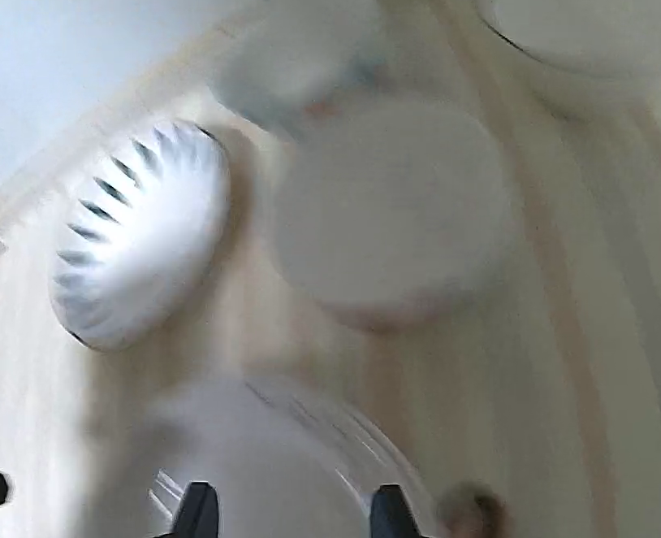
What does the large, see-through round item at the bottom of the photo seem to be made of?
Clear plastic or glass
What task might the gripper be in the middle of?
Perhaps picking up or arranging dishes
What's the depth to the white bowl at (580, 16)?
about 7.8 inches
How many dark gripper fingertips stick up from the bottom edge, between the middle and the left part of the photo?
Two
